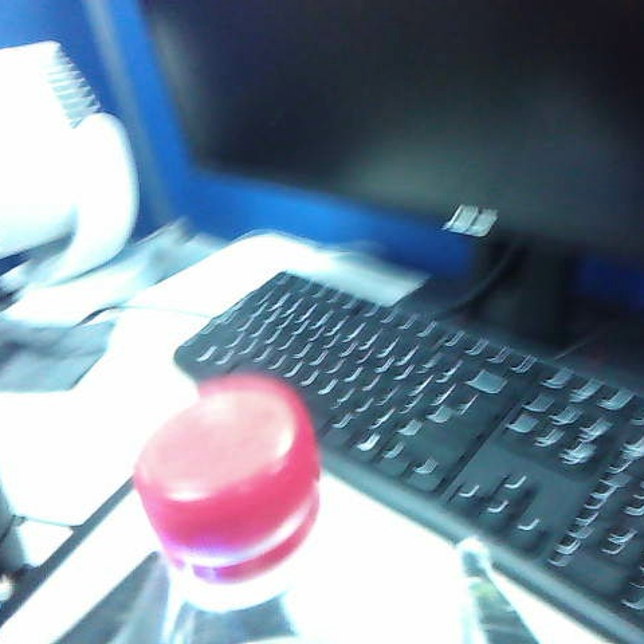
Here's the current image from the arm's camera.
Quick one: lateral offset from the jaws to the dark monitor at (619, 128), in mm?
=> Looks like 123mm right.
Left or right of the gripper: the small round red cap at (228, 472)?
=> I'm going with left.
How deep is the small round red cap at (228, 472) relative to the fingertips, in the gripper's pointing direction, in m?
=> 0.007m in the pointing direction.
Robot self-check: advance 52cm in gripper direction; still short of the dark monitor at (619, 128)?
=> Nope.
